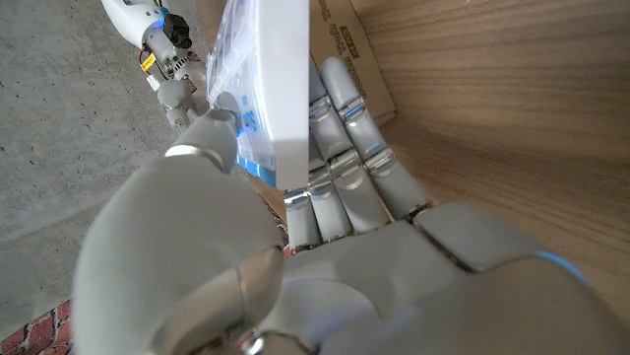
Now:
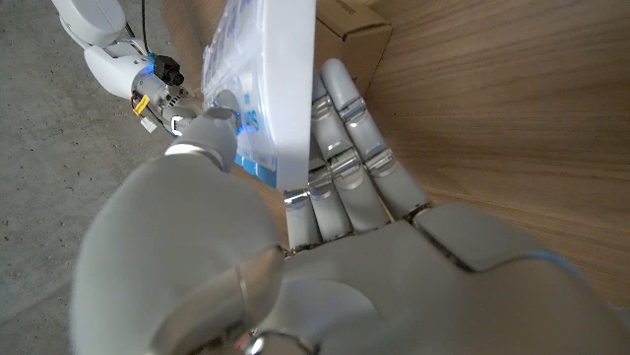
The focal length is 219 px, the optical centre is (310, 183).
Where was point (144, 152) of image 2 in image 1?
[156, 101]
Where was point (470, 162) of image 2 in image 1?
[433, 176]
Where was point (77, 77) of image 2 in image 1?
[95, 16]
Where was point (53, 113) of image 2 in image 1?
[72, 51]
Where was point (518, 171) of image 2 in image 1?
[472, 194]
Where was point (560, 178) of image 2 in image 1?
[505, 211]
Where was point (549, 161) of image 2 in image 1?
[499, 192]
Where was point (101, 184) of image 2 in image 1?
[115, 127]
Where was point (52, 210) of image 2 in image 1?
[71, 144]
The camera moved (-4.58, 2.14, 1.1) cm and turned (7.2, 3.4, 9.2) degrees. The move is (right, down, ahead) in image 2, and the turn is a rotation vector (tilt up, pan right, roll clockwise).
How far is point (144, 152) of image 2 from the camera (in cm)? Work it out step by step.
Match in image 1: (156, 101)
Lens distortion: small, but non-square pixels can throw off triangulation
Estimated depth ≈ 69.7 cm
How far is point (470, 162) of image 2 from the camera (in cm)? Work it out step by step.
Match in image 1: (433, 176)
Lens distortion: small
Without the rotation = (433, 176) rotated by (-7.2, -3.4, -9.2) degrees = (416, 185)
Parallax in x = 416 − 470 = -54 px
Pixels from centre = 416 − 310 = 106 px
Depth = (focal length × move right − pixels from centre × move ahead) ÷ parallax = (219 × (-4.58) − 106 × 1.1) ÷ (-54) = (-1003.02 − 116.6) ÷ (-54) = -1119.62 ÷ (-54) = 20.7 cm
